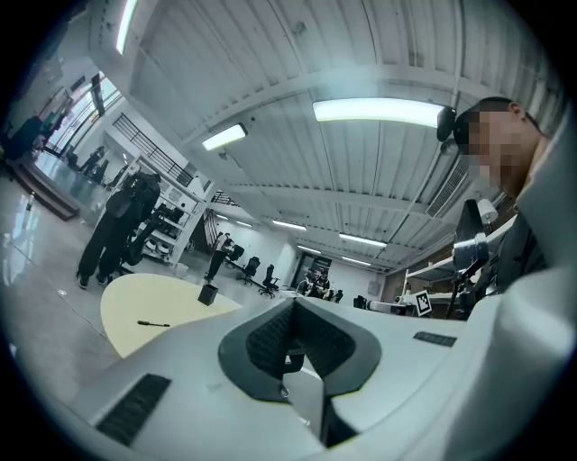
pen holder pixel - (208, 293)
